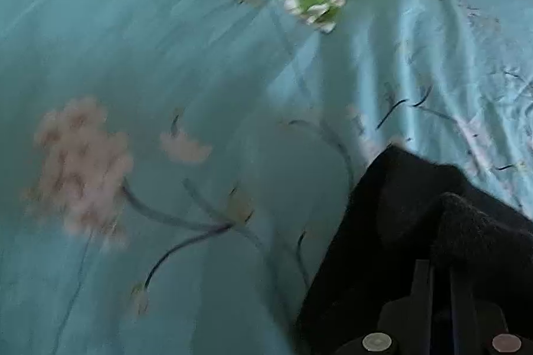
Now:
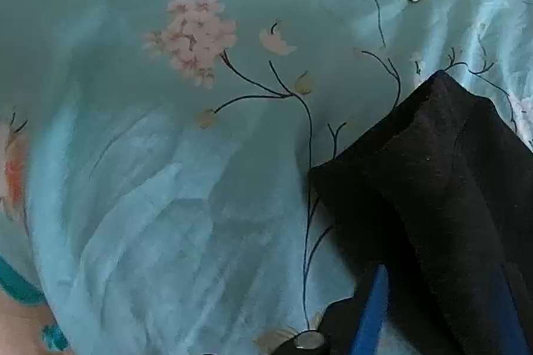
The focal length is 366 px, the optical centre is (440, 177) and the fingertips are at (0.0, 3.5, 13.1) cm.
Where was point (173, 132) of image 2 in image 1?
[109, 336]
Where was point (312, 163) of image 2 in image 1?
[289, 309]
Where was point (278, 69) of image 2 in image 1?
[200, 189]
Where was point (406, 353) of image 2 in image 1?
out of view
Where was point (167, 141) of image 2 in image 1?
[108, 349]
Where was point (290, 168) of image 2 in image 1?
[267, 329]
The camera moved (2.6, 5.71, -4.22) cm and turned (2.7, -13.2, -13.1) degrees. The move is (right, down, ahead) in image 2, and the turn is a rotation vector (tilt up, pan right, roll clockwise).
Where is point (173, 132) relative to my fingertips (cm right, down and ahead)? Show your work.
Match in image 1: (109, 336)
Lens distortion: too large to triangulate
Depth ≈ 14.5 cm
Right of the camera ≈ -13.2 cm
Down from the camera ≈ -2.2 cm
Offset = (right, down, depth) - fingertips = (-13.2, -2.2, 14.5) - (0.0, 3.5, 13.1) = (-13.2, -5.7, 1.4) cm
If I closed now, would that point be between the fingertips? no
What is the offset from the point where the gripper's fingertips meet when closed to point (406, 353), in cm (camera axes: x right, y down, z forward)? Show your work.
Match in image 1: out of view, so can't triangulate
Depth ≈ 17.1 cm
Right of the camera ≈ -1.7 cm
Down from the camera ≈ 9.0 cm
Offset = (right, down, depth) - fingertips = (-1.7, 9.0, 17.1) - (0.0, 3.5, 13.1) = (-1.7, 5.5, 4.0) cm
If I closed now, would that point be between the fingertips? no
